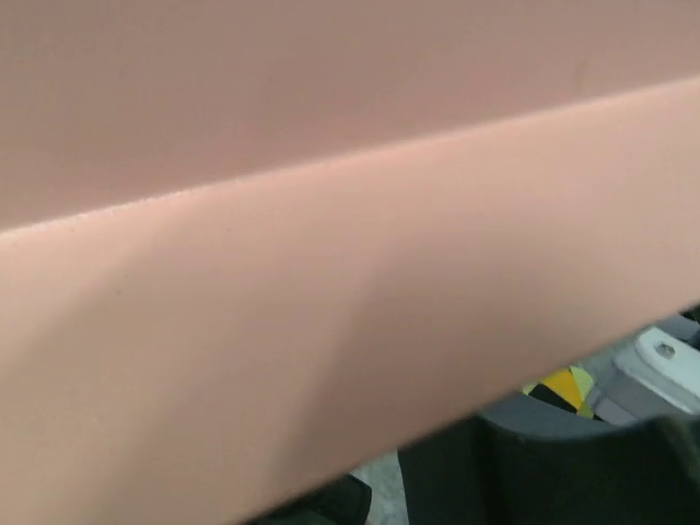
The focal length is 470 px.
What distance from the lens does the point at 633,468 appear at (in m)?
0.038

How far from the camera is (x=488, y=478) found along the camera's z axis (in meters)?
0.059

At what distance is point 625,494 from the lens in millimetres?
39

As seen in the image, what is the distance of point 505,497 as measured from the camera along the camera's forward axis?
5.7 centimetres

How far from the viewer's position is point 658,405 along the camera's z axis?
6.69 inches

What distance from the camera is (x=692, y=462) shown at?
0.110 ft

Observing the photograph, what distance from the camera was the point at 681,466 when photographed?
34 millimetres

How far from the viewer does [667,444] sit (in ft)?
0.113
